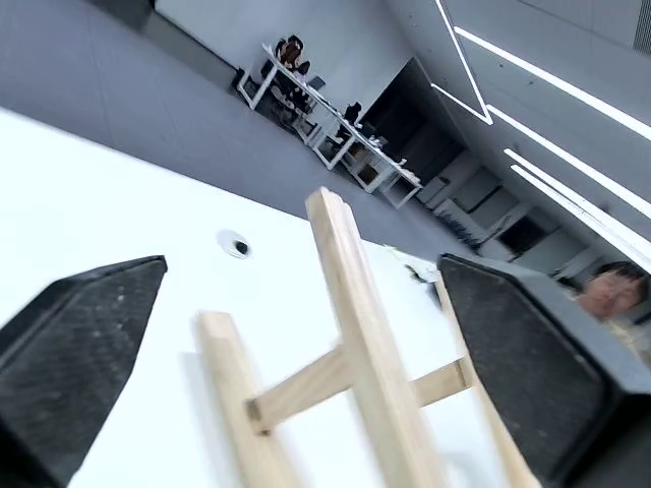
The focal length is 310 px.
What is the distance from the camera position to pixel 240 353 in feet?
0.853

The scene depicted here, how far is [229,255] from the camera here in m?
0.359

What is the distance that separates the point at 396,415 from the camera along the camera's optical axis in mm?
124

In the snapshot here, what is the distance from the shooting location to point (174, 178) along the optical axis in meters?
0.390

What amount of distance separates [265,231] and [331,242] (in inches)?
12.73

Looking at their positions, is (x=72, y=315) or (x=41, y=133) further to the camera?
(x=41, y=133)

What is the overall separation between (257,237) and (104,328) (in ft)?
1.186

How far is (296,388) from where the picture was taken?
0.632 ft

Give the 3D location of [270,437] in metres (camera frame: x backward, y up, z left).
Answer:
(-0.229, -0.133, 0.040)

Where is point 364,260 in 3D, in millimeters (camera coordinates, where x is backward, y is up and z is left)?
(-155, -1, -21)

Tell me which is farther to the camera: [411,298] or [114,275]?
[411,298]

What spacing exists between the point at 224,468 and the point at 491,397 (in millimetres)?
192

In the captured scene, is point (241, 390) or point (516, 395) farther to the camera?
point (241, 390)

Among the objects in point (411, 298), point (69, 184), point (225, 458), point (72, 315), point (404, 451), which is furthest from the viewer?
point (411, 298)

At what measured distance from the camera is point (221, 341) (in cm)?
25.7

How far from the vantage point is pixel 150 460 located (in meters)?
0.179

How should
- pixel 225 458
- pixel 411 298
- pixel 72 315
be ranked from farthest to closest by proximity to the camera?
pixel 411 298 → pixel 225 458 → pixel 72 315

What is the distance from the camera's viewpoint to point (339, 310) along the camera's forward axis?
0.474ft

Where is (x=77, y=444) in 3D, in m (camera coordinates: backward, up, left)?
(-0.065, -0.040, 0.052)

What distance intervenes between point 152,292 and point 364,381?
0.091 m

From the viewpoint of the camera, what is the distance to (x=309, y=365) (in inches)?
7.25

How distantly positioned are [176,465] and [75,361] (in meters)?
0.162

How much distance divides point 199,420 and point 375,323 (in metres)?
0.151
